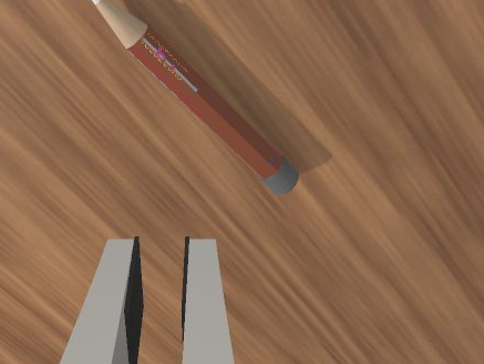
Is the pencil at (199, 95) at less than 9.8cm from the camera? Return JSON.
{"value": false}
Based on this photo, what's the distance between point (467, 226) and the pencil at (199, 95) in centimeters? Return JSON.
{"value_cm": 10.8}
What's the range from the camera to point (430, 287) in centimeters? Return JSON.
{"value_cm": 28.1}
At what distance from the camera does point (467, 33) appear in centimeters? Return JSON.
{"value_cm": 21.7}
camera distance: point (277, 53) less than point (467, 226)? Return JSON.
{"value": true}
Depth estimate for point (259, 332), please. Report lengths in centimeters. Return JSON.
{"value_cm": 29.7}
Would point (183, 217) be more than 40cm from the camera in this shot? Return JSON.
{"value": false}
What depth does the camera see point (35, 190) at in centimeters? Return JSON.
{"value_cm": 25.3}
